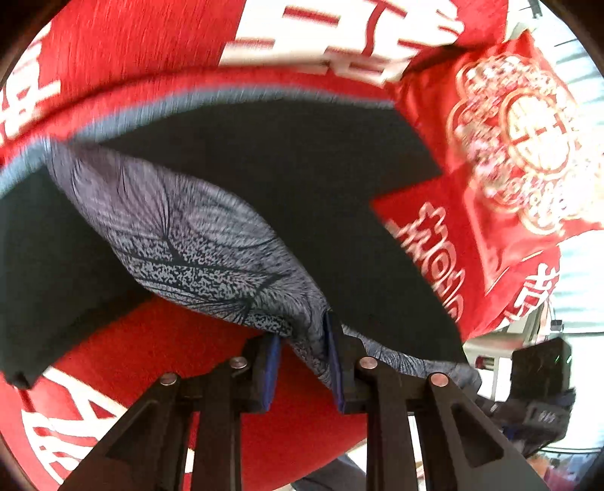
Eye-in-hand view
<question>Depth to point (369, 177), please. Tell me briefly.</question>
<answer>Looks like 0.23 meters.</answer>
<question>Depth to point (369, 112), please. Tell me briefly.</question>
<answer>Looks like 0.26 meters.</answer>
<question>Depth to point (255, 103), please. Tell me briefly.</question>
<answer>Looks like 0.18 meters.</answer>
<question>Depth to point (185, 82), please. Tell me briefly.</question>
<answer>Looks like 0.17 meters.</answer>
